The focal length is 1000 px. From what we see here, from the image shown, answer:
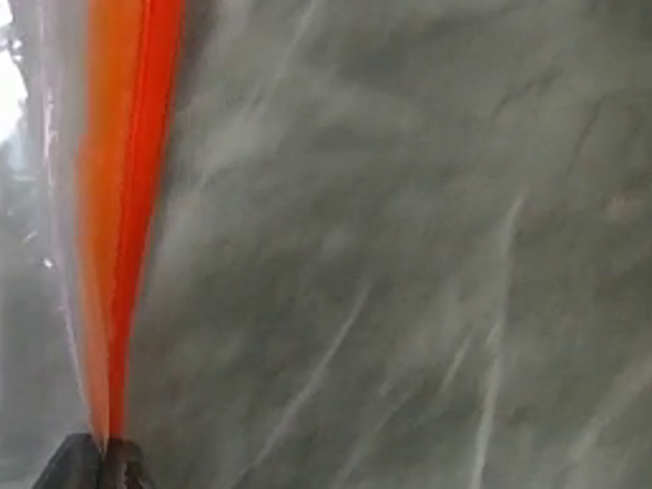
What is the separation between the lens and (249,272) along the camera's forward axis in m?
0.146

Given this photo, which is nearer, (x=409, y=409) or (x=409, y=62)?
(x=409, y=62)

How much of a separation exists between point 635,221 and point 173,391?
0.074 metres

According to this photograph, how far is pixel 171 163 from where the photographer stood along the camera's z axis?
138mm

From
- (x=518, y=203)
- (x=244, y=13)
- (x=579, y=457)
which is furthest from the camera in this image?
(x=579, y=457)

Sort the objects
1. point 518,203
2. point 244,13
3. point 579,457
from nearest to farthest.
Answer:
point 244,13, point 518,203, point 579,457

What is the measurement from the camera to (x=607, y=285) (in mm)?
162

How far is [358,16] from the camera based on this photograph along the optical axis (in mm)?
137

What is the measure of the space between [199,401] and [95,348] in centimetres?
1.9

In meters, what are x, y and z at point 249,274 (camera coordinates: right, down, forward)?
(-0.011, 0.005, 0.147)

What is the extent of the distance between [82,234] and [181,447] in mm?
40

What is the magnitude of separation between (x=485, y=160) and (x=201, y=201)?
0.134ft

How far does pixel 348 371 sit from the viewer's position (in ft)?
0.514

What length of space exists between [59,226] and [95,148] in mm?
13

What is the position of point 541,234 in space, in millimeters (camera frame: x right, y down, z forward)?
(31, -1, 156)

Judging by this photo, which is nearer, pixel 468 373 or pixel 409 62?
pixel 409 62

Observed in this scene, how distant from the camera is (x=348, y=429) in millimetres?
161

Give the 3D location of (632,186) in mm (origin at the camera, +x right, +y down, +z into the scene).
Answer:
(44, -8, 157)

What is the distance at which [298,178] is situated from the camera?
14.3 centimetres

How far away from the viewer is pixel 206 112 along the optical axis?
136mm

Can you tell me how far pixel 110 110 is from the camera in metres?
0.130
